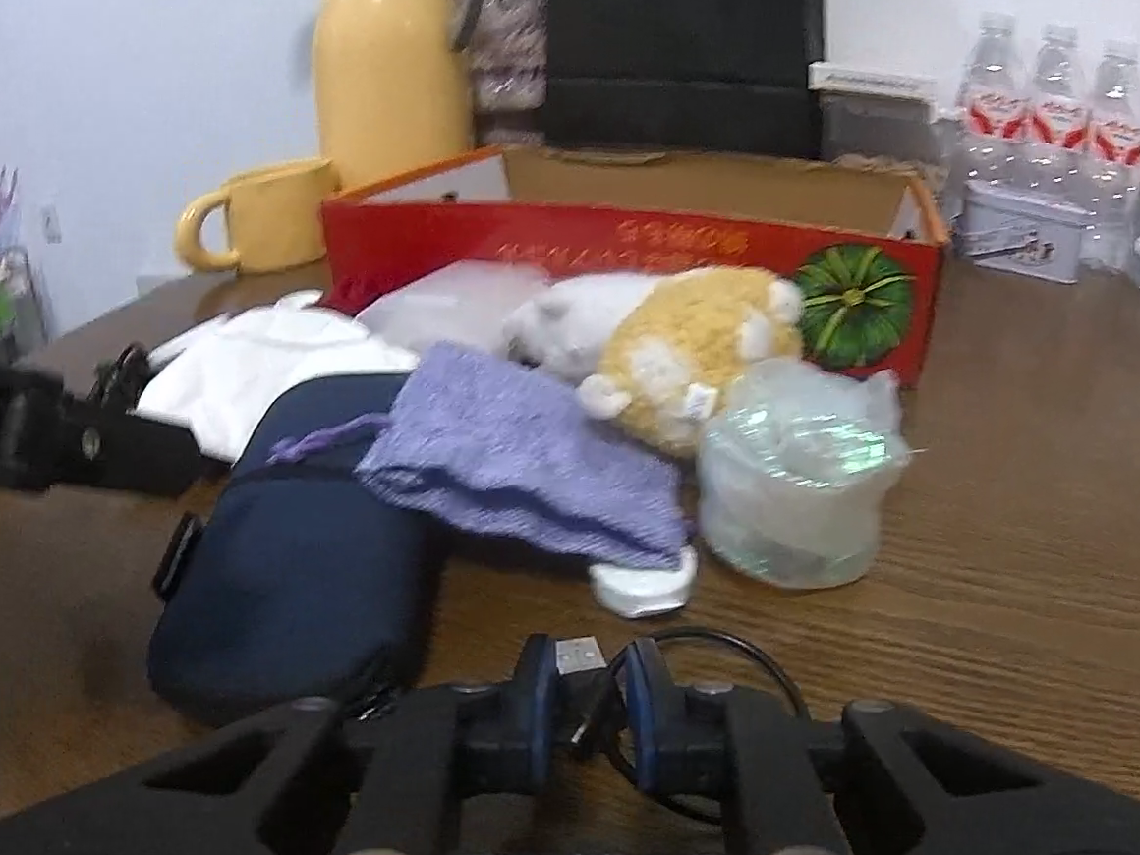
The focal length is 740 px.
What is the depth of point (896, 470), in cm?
17.6
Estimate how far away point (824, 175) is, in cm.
47.5
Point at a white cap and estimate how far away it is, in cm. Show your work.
Pixel: (632, 592)
Edges: (594, 595), (696, 576)
Apparent span = sqrt((696 - 594)**2 + (595 - 576)**2) = 104 px
Real span ~ 2.8 cm
Distance = focal length * real span / apparent span = 740 * 2.8 / 104 = 19.9 cm
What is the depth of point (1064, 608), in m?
0.190
